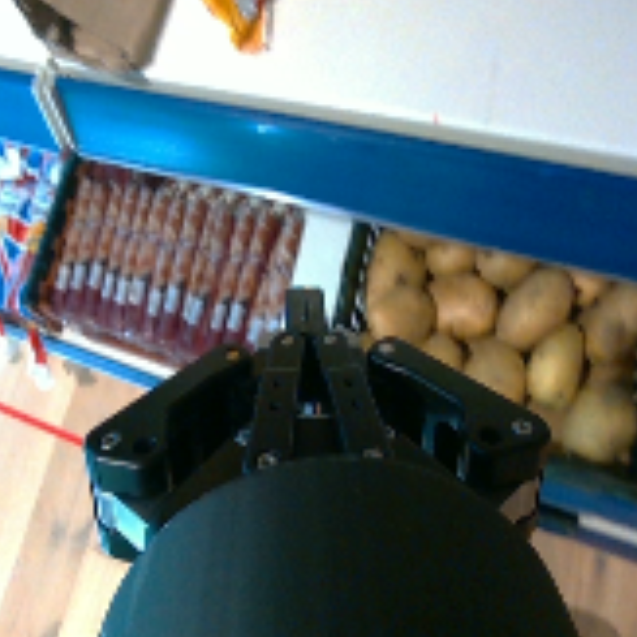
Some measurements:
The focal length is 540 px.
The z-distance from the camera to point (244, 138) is 10.7in.
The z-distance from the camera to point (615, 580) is 38.4in.
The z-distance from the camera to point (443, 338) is 23.9in.
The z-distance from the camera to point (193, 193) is 40.4in.
